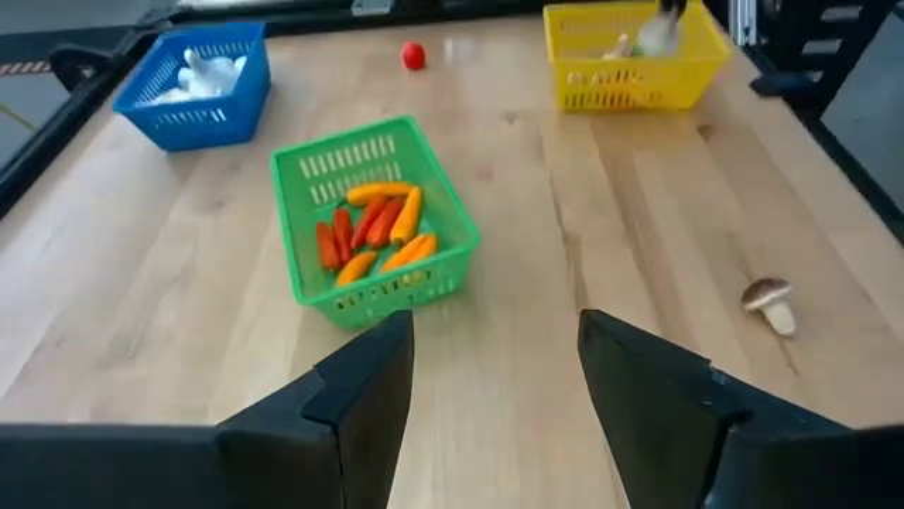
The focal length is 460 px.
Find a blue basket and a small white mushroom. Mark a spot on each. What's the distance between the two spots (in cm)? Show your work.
Blue basket: at (205, 122), depth: about 42.7 cm
Small white mushroom: at (764, 297), depth: about 27.5 cm
Gap in the image plane: about 44.9 cm
Depth gap = 42.7 - 27.5 = 15.2 cm
Total distance = sqrt(gap in the image plane^2 + depth gap^2) = sqrt(44.9^2 + 15.2^2) = 47.4 cm
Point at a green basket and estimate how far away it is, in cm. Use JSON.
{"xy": [382, 150], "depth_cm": 37.0}
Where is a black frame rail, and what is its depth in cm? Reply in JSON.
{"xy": [64, 125], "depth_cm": 48.0}
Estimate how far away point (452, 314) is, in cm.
30.9
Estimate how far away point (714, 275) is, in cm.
31.2
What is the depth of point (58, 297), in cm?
34.5
